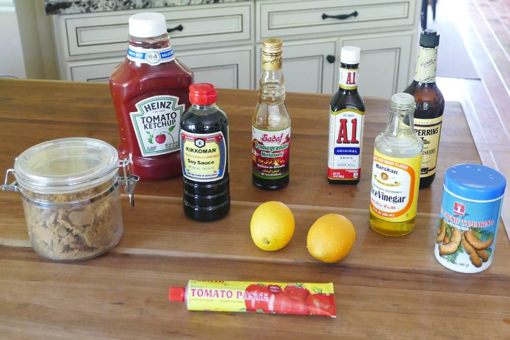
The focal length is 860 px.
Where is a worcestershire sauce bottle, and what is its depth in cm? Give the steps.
Pixel: (426, 104)
Endpoints: (426, 29), (428, 185)
Span in pixels = √((428 − 426)² + (185 − 29)²) = 156 px
True span ≈ 22.5 cm
Depth = focal length × true span ÷ span in pixels = 860 × 22.5 ÷ 156 = 124.0 cm
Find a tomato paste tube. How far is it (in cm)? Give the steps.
Pixel: (257, 296)
Endpoints: (168, 293), (333, 299)
Span in pixels = √((333 − 168)² + (299 − 293)²) = 165 px
True span ≈ 20.3 cm
Depth = focal length × true span ÷ span in pixels = 860 × 20.3 ÷ 165 = 105.8 cm
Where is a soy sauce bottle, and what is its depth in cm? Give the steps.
Pixel: (205, 156)
Endpoints: (202, 82), (206, 221)
Span in pixels = √((206 − 202)² + (221 − 82)²) = 139 px
True span ≈ 18.9 cm
Depth = focal length × true span ÷ span in pixels = 860 × 18.9 ÷ 139 = 116.9 cm
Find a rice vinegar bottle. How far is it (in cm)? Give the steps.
Pixel: (395, 171)
Endpoints: (389, 235), (403, 93)
Span in pixels = √((403 − 389)² + (235 − 93)²) = 143 px
True span ≈ 19.1 cm
Depth = focal length × true span ÷ span in pixels = 860 × 19.1 ÷ 143 = 114.9 cm
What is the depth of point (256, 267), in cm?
113.3
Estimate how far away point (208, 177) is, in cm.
118.0
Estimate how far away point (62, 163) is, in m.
1.19
